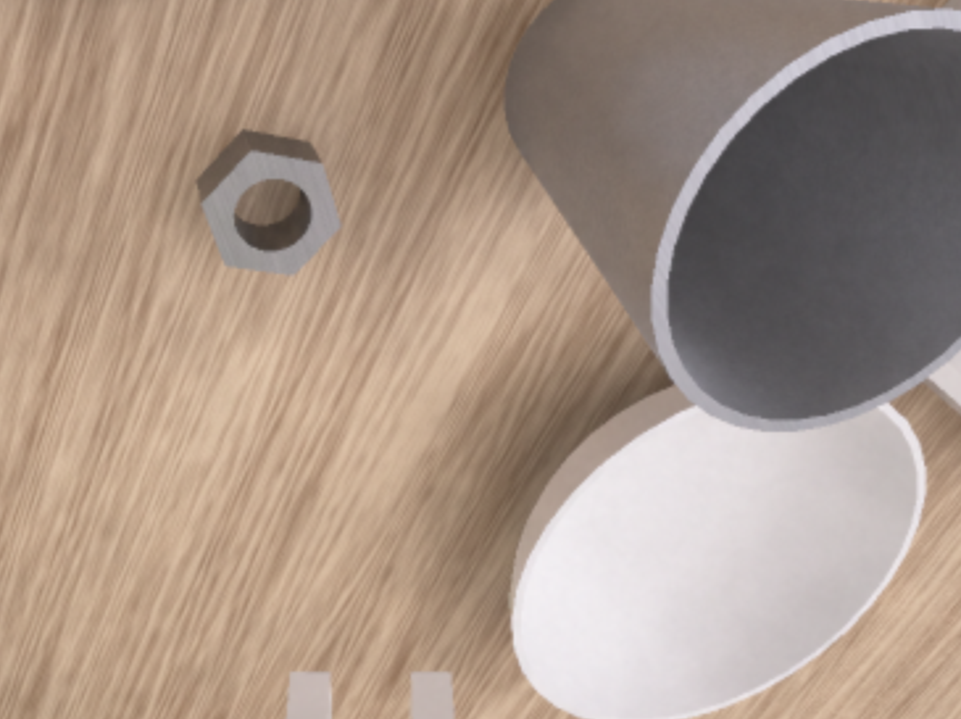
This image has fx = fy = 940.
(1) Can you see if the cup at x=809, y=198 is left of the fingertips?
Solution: no
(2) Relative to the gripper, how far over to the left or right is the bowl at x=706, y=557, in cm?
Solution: right by 13.0 centimetres
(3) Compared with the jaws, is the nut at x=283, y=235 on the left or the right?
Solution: left
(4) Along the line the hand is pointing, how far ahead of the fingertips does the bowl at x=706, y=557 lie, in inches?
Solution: 7.0 inches
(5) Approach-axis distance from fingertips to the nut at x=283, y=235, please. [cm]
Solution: 14.5 centimetres
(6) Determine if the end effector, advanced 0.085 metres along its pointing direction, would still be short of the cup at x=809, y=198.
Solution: yes
